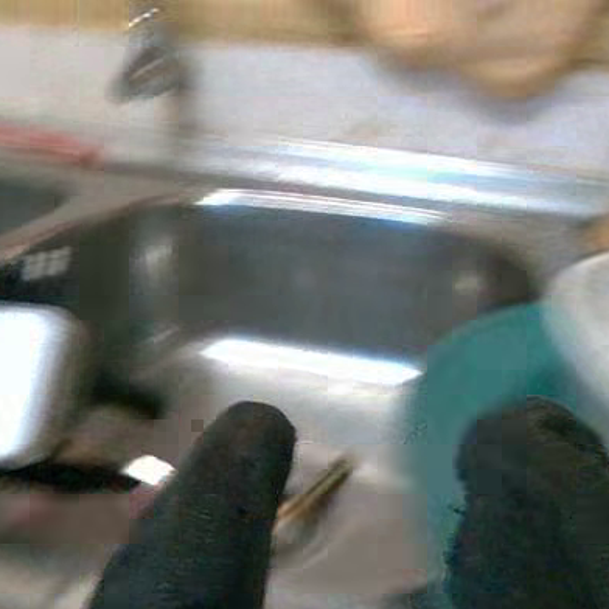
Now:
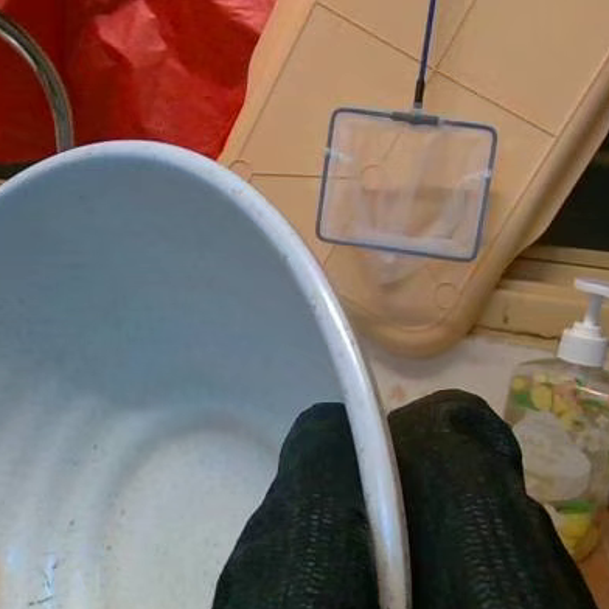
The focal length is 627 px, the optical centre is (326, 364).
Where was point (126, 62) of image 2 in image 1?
out of view
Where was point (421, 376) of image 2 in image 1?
[517, 121]
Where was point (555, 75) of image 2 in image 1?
out of view
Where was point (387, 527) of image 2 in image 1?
moved
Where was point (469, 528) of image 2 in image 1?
on the gripper
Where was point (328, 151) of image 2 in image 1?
out of view
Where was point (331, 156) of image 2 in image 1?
out of view
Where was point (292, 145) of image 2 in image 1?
out of view
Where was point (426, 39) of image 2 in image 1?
out of view
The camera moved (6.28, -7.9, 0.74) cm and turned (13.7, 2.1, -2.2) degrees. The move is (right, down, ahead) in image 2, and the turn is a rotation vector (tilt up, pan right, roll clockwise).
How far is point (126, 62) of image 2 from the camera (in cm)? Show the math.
In image 1: out of view, so can't triangulate
Estimated depth ≈ 59.2 cm
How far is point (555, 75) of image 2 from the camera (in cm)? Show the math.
In image 1: out of view, so can't triangulate
Estimated depth ≈ 48.1 cm
